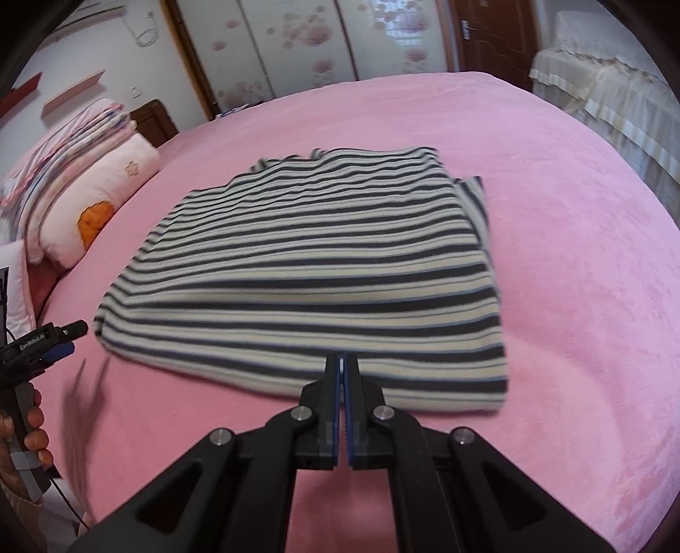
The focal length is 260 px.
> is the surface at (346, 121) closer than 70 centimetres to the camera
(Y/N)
Y
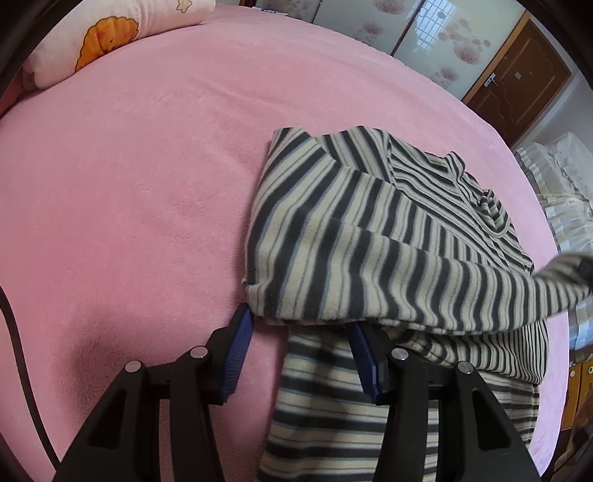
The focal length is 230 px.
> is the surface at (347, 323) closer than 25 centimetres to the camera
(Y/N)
Y
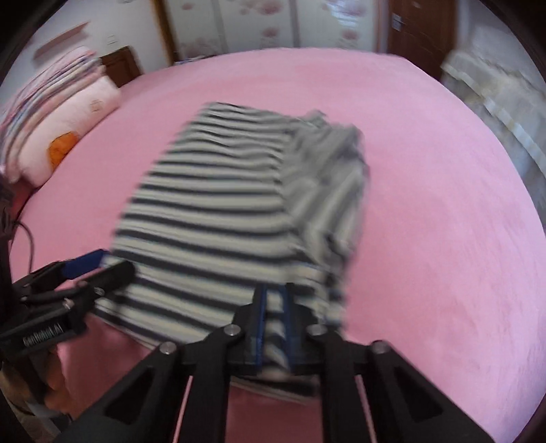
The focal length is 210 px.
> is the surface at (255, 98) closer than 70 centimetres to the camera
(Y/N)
Y
